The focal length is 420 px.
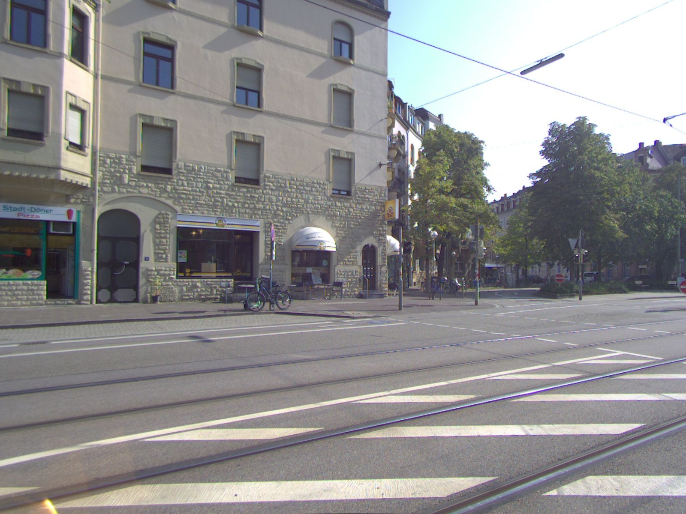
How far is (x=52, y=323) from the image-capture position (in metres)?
12.0

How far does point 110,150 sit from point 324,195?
372 inches

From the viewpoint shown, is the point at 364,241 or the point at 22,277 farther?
the point at 364,241

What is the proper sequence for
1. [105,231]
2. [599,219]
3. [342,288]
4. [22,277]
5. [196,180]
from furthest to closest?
[599,219] > [342,288] > [196,180] > [105,231] > [22,277]

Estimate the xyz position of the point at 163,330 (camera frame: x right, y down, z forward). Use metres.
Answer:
(-4.78, 1.87, 11.39)

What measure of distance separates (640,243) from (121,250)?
42616 millimetres

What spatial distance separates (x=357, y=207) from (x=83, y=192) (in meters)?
12.3

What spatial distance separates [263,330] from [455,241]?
4228 centimetres

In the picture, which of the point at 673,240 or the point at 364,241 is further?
the point at 673,240

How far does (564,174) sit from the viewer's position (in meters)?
33.5

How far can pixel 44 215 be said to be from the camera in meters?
15.5

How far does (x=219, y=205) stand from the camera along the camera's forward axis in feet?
61.7

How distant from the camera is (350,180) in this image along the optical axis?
2232 cm

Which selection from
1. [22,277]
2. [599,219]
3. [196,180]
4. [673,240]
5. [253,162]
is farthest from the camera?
[673,240]

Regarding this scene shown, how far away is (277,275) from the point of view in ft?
65.8

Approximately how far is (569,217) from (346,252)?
70.3 feet

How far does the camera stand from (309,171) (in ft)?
69.5

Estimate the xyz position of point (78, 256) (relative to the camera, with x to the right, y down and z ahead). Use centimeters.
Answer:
(-987, -1, 1603)

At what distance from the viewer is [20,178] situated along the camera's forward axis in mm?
14717

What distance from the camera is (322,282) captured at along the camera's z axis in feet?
68.2

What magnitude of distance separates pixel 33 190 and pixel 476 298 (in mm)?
20224

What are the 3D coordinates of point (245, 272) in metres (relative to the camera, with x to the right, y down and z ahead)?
(-4.68, 0.70, 20.36)
